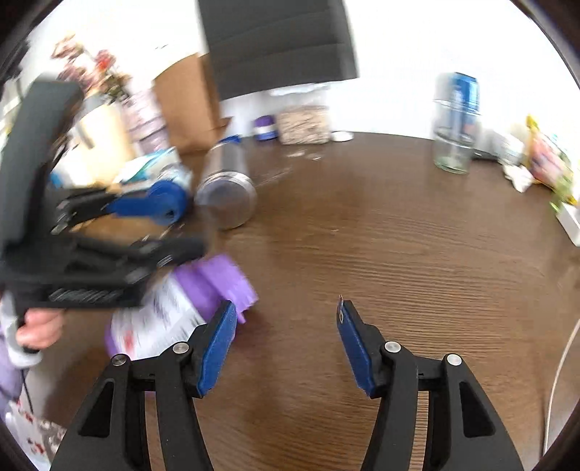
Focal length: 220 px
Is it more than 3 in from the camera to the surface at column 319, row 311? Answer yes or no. Yes
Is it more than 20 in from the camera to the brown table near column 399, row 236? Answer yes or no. No
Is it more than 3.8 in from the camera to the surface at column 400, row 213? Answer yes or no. Yes
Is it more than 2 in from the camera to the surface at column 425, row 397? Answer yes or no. Yes
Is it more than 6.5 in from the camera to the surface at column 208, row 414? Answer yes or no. No
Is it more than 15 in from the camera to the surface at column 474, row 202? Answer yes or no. No
